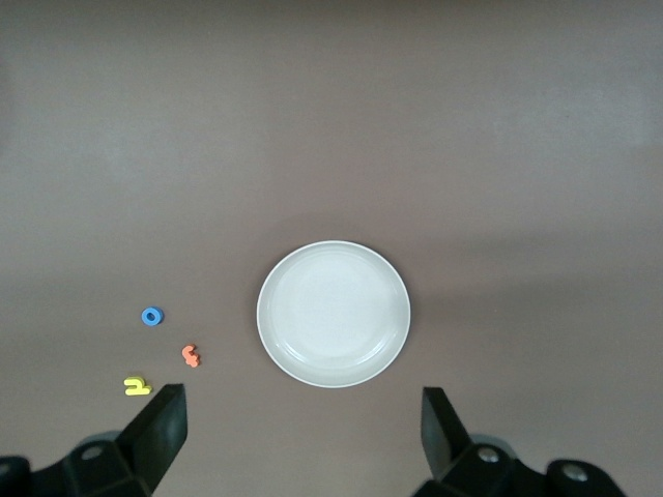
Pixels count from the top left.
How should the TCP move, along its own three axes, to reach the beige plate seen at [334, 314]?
Right: 1.4 centimeters, down: 6.9 centimeters, forward: 36.9 centimeters
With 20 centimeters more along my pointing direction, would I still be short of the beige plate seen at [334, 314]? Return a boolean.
True
